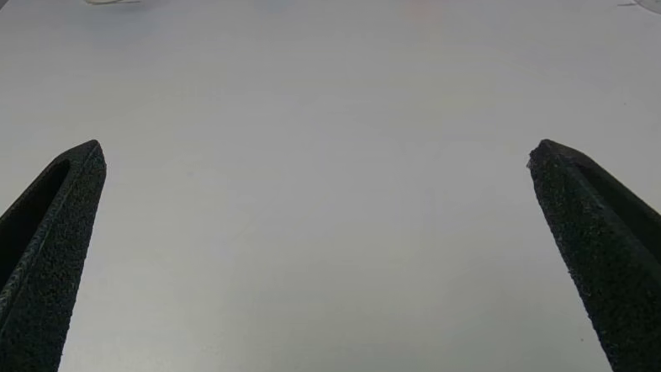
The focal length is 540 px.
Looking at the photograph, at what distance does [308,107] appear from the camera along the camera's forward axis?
367 millimetres

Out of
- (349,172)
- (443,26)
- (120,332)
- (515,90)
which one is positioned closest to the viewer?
(120,332)

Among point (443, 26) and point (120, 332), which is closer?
point (120, 332)

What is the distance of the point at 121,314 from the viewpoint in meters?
0.24

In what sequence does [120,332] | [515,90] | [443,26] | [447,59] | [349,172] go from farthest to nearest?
[443,26], [447,59], [515,90], [349,172], [120,332]

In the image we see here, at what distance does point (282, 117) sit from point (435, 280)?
15.5 cm

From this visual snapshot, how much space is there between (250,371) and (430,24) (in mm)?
329

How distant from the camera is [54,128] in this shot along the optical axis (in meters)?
0.35

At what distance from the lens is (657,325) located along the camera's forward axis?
0.08 metres

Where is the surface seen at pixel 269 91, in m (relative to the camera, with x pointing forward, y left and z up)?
(0.382, 0.044, 0.067)

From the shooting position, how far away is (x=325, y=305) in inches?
9.85

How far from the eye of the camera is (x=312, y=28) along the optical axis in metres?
0.45

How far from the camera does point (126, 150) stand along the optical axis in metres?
0.33

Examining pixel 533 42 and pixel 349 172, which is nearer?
pixel 349 172

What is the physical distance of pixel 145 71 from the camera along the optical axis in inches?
16.01

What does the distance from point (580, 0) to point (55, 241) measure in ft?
1.63

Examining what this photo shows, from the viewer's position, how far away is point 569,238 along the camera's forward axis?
108mm

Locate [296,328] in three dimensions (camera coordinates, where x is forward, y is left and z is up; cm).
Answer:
(24.1, 1.6, -6.3)

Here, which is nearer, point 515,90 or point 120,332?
point 120,332

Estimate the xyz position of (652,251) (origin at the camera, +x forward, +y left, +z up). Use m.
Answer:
(0.091, -0.050, -0.010)

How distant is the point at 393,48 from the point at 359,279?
0.738 feet

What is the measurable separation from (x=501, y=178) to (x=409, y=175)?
0.05 meters

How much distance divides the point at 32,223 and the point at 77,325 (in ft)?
0.57
